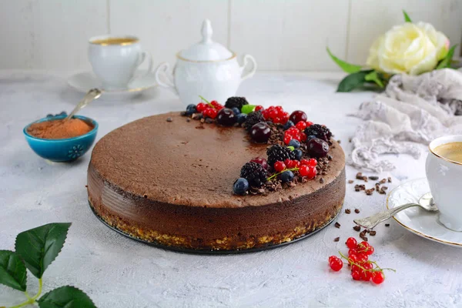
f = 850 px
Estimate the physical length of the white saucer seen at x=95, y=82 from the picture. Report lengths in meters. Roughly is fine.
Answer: ~0.13 m.
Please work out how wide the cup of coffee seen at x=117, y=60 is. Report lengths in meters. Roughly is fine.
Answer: ~0.08 m.
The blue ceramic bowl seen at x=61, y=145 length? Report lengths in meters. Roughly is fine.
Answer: ~0.08 m.
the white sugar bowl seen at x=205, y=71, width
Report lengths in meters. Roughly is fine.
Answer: ~0.14 m.
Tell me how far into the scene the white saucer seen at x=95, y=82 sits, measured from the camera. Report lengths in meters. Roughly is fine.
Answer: ~1.31 m.
